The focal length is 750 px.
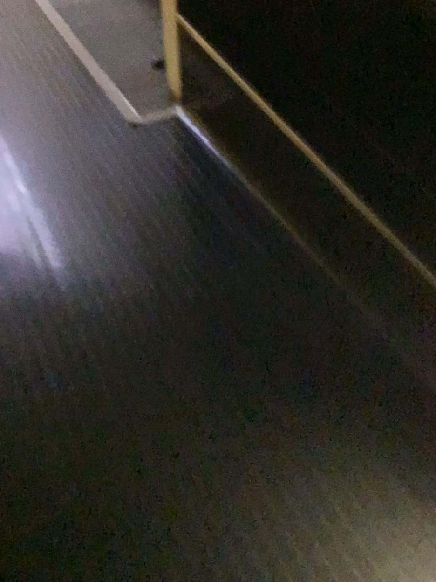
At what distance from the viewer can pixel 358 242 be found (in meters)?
1.70

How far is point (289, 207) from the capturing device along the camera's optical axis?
6.58 ft

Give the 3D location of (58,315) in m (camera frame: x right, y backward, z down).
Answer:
(-0.39, -1.83, 0.06)

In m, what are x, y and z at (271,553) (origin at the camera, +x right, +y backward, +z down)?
(0.09, -1.35, 0.46)

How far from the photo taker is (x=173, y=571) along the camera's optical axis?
52.5 inches

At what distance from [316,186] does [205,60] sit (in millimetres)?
681

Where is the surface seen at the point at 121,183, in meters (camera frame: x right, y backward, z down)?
(-0.29, -2.25, -0.33)

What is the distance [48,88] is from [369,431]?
1843mm

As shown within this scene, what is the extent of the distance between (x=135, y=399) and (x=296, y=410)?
344 mm

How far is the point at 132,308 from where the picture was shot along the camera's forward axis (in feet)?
5.99

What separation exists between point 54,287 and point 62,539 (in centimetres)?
70

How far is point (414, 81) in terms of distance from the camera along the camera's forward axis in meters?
1.32

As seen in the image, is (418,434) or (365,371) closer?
(418,434)

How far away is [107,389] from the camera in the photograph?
1649 millimetres

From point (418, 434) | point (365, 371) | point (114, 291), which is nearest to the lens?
point (418, 434)

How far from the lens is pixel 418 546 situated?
134 cm

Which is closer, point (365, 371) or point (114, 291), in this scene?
point (365, 371)

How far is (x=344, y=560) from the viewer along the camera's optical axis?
1329 mm

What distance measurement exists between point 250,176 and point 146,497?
1.03 m

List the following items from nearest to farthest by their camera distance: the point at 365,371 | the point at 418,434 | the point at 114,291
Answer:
the point at 418,434, the point at 365,371, the point at 114,291

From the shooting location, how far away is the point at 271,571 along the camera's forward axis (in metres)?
1.33

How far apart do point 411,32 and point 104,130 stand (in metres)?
1.42
